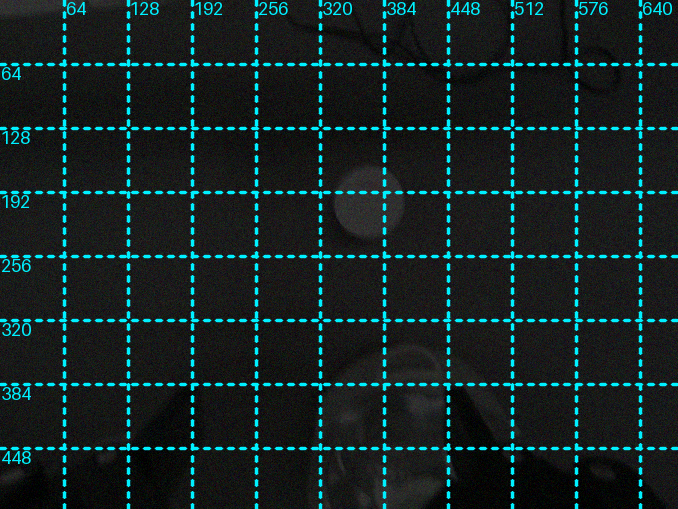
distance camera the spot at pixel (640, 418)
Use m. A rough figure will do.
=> It's roughly 0.55 meters from the lens.
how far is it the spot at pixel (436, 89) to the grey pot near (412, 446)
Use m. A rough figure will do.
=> The distance is about 0.47 meters.
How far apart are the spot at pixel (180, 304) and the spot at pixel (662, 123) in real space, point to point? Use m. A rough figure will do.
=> My estimate is 0.67 meters.
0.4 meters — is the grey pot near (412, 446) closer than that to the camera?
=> No.
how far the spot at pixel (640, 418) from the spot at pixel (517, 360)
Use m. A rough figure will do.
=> I'd say 0.19 meters.
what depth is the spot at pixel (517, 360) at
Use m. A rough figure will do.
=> Its depth is about 0.55 meters.
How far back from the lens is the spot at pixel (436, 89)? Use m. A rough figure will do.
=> It's roughly 0.52 meters from the lens.
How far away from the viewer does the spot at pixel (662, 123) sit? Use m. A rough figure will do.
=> That's 0.51 meters.
